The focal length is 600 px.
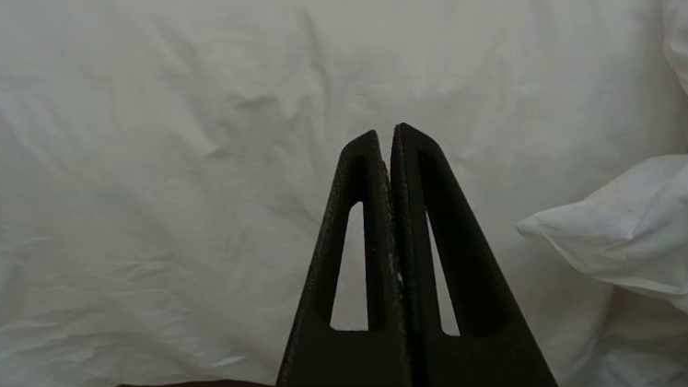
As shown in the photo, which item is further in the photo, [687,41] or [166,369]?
[166,369]

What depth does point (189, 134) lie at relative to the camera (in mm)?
466

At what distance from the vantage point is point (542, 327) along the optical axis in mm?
512

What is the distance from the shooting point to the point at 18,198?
0.481 metres

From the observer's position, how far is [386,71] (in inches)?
18.27

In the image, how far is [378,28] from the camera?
46.9 centimetres

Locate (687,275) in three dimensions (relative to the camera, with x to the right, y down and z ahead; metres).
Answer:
(0.222, 0.053, 0.393)

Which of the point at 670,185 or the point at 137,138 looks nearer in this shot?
the point at 670,185

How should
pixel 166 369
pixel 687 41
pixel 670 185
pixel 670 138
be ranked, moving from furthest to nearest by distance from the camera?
pixel 166 369
pixel 670 138
pixel 687 41
pixel 670 185

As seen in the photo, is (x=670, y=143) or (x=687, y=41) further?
(x=670, y=143)

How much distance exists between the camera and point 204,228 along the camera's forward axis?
0.487 metres

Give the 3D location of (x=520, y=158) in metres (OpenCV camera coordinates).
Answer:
(0.137, -0.028, 0.470)

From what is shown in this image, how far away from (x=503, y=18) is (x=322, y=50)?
14.4 cm

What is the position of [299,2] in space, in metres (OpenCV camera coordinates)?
(-0.035, -0.152, 0.474)

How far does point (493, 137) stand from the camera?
469 millimetres

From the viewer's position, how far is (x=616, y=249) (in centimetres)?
37.1

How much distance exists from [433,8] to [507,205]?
167 mm

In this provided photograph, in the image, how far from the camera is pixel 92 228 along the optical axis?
483 millimetres

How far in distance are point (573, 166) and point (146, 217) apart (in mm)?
338

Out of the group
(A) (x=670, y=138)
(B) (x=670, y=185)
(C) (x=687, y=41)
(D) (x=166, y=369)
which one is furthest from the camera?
(D) (x=166, y=369)

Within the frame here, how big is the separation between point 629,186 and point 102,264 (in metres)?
0.401

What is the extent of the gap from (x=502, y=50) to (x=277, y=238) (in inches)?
9.20

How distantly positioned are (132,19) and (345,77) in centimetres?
17.5
